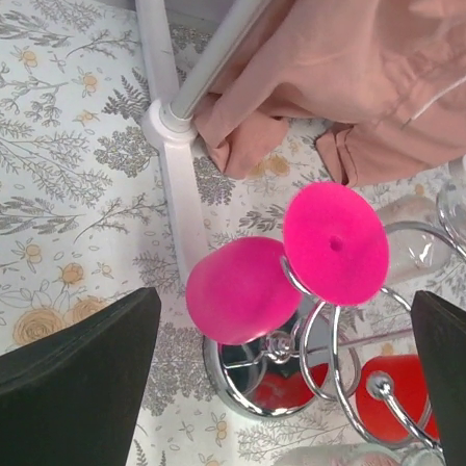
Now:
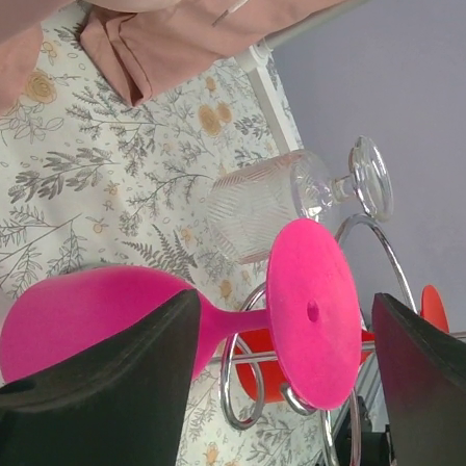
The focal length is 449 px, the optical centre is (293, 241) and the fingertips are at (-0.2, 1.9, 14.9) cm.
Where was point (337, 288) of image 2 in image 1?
[364, 231]
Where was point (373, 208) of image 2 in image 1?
[458, 232]
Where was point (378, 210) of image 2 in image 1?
[465, 235]
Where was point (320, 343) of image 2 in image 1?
[340, 264]
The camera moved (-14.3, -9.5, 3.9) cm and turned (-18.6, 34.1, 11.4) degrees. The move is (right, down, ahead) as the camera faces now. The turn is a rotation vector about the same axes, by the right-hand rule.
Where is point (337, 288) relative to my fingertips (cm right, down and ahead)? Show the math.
In image 1: (364, 231)
Lens distortion: small
Corrected for the turn = (364, 231) rotated by (18.6, -34.1, -11.4) degrees = (55, 80)
Parallax in x = 55 - 337 = -282 px
Pixels from centre = 55 - 293 = -238 px
Depth = (focal length * move right - pixels from centre * move ahead) / parallax = (449 * (-14.3) - (-238) * 3.9) / (-282) = (-6420.7 - (-928.2)) / (-282) = -5492.5 / (-282) = 19.5 cm
Right of the camera = (x - centre x) * depth / focal length = (337 - 293) * 19.5 / 449 = 1.9 cm
Down from the camera = (y - centre y) * depth / focal length = (288 - 241) * 19.5 / 449 = 2.0 cm
From the fingertips = (right, down, depth) - fingertips = (1.9, 2.0, 19.5) - (-0.2, 1.9, 14.9) = (2.1, 0.1, 4.6) cm
Between the fingers? no
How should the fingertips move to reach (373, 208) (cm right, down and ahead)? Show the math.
In image 1: (458, 232)
Lens distortion: small
Corrected for the turn = (458, 232) rotated by (18.6, -34.1, -11.4) degrees = (162, 72)
Parallax in x = 162 - 373 = -211 px
Pixels from centre = 162 - 293 = -131 px
Depth = (focal length * move right - pixels from centre * move ahead) / parallax = (449 * (-14.3) - (-131) * 3.9) / (-211) = (-6420.7 - (-510.9)) / (-211) = -5909.8 / (-211) = 28.0 cm
Right of the camera = (x - centre x) * depth / focal length = (373 - 293) * 28.0 / 449 = 5.0 cm
Down from the camera = (y - centre y) * depth / focal length = (208 - 241) * 28.0 / 449 = -2.1 cm
From the fingertips = (right, down, depth) - fingertips = (5.0, -2.1, 28.0) - (-0.2, 1.9, 14.9) = (5.2, -4.0, 13.1) cm
Between the fingers? no
